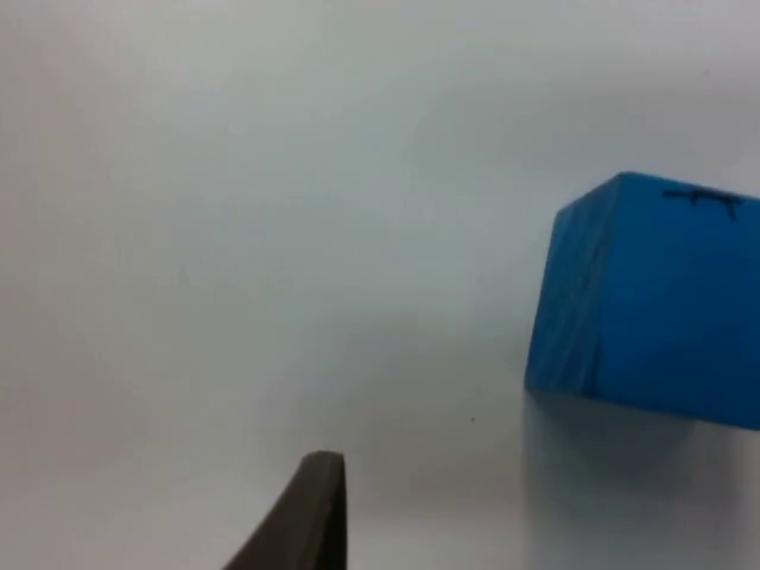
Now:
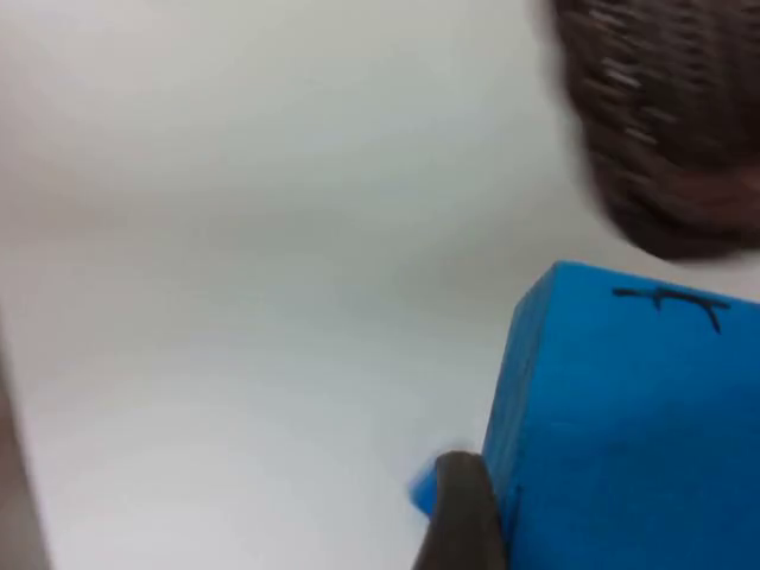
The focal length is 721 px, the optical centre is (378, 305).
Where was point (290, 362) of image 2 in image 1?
out of view
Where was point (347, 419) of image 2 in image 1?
out of view
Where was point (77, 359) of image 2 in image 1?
out of view
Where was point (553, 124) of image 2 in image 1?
out of view
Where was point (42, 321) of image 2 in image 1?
out of view
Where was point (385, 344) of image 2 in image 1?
out of view
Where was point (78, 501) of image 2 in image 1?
out of view
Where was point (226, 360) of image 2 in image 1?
out of view
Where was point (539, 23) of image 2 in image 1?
out of view
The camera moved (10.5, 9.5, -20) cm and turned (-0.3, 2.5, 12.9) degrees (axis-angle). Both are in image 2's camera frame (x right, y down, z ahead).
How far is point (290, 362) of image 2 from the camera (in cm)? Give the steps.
In image 1: out of view, so can't triangulate
Depth ≈ 39.9 cm
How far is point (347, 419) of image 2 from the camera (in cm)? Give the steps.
In image 1: out of view, so can't triangulate
Depth ≈ 40.0 cm
